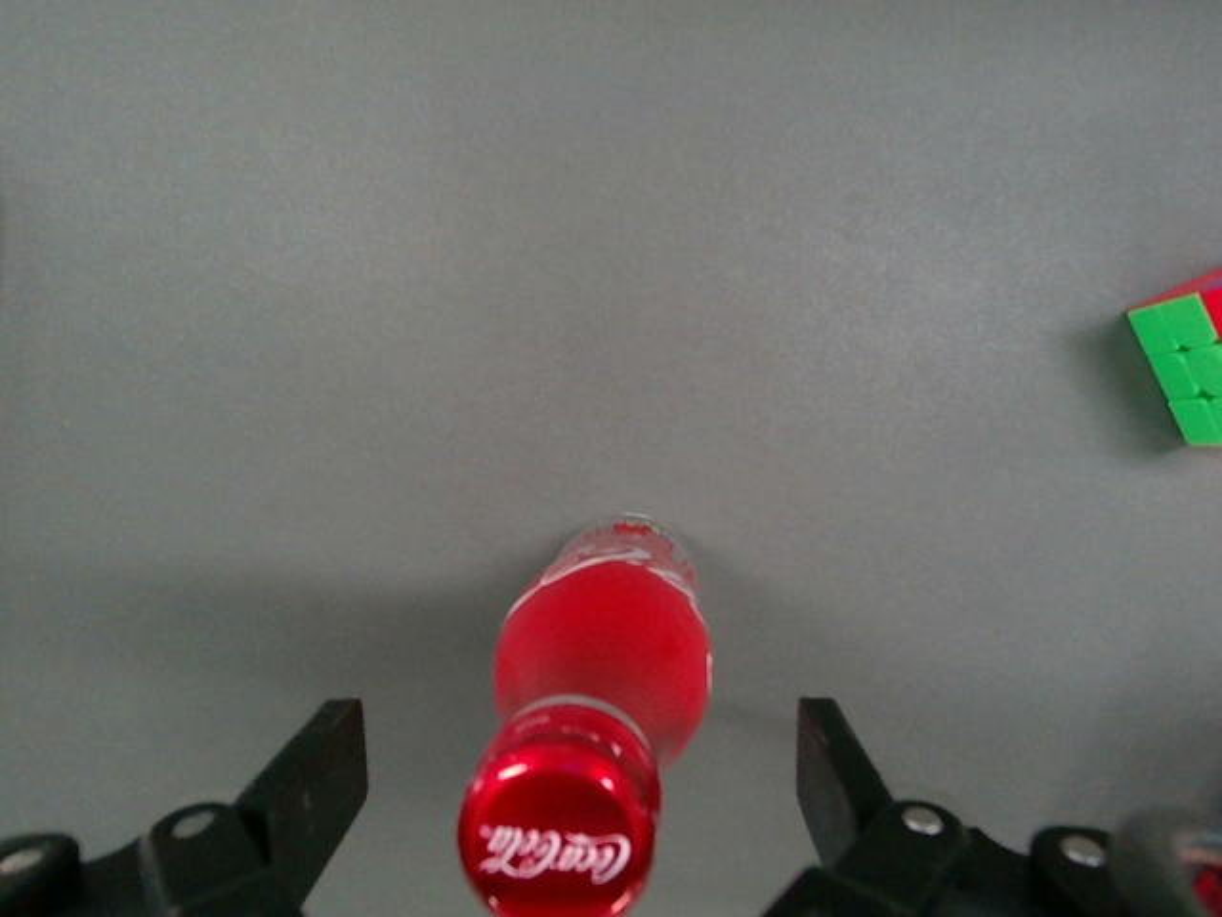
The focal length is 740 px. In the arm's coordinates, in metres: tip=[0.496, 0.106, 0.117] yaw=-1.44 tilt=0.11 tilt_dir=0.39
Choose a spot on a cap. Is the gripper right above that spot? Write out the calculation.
Cap: pixel (562, 835)
Spot straight below the gripper: (574, 711)
Error right in the image ≈ 0.003 m
Error up in the image ≈ 0.002 m
Image right, in the arm's axes = (cos(yaw), sin(yaw)) = (cos(-1.44), sin(-1.44)) = (0.130, -0.991)
Image up, in the arm's axes = (-sin(yaw), cos(yaw)) = (0.991, 0.130)
Move = error right · image right + error up · image up = 0.003 · (0.130, -0.991) + 0.002 · (0.991, 0.130) = (0.002, -0.003) m
Target = tip + move = (0.496, 0.106) + (0.002, -0.003) = (0.498, 0.103) m
Length of the move = √(0.002² + (-0.003)²) = 0.004 m
Lined up (within 0.02 m)? 0.004 < 0.02, so yes
